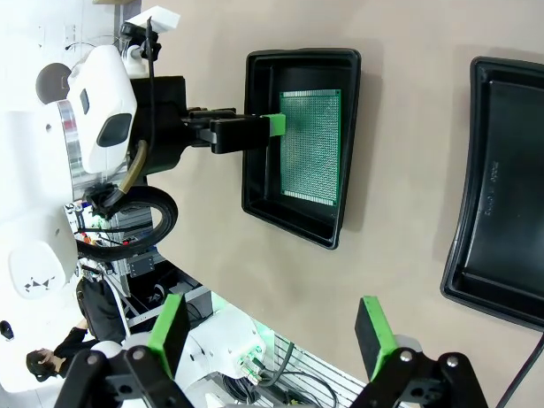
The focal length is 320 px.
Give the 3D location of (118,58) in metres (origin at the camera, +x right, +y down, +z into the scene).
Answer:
(-0.108, -0.103, 0.189)

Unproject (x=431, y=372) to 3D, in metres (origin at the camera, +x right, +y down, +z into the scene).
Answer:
(0.052, 0.054, 0.083)

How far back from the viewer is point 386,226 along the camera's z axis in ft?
0.960

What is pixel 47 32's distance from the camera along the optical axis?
6.946 feet

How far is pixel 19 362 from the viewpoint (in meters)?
2.052

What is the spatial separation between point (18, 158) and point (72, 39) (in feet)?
10.402

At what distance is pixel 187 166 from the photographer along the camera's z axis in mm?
521

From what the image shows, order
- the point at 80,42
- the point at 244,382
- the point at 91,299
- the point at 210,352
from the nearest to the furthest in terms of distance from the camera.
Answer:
the point at 210,352 → the point at 244,382 → the point at 91,299 → the point at 80,42

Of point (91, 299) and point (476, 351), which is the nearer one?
point (476, 351)

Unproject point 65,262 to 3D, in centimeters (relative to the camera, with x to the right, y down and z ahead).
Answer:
(-17.9, 4.9, 23.0)

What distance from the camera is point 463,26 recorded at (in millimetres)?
193

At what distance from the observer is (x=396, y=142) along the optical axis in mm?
266

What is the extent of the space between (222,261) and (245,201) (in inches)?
6.56

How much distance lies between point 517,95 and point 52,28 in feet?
11.118

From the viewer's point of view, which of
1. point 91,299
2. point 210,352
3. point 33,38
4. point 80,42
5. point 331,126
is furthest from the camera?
point 80,42

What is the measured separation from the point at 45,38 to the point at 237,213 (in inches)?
121.87

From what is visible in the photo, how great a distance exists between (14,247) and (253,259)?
1.052 ft

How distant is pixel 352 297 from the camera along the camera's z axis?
33.9cm

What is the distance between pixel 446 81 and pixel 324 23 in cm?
13.7

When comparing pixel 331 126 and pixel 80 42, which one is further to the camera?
pixel 80 42

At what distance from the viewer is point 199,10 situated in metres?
0.410

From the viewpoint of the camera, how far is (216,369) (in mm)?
657
